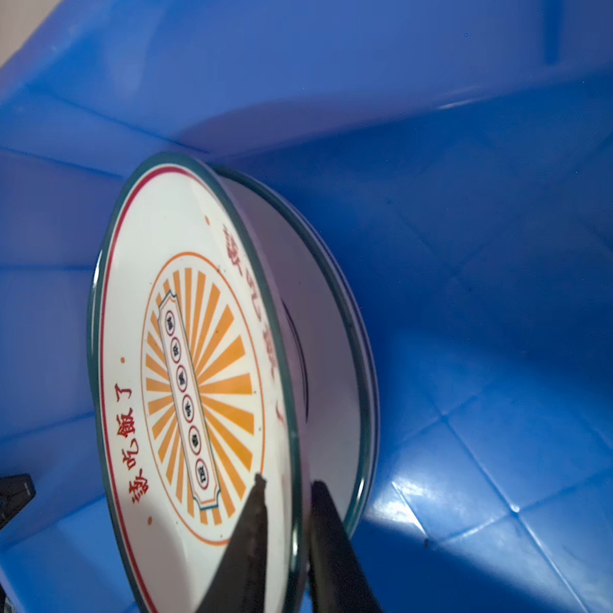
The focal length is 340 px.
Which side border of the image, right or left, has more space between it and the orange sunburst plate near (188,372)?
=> right
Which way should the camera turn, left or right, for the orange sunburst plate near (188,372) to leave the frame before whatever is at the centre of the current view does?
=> right
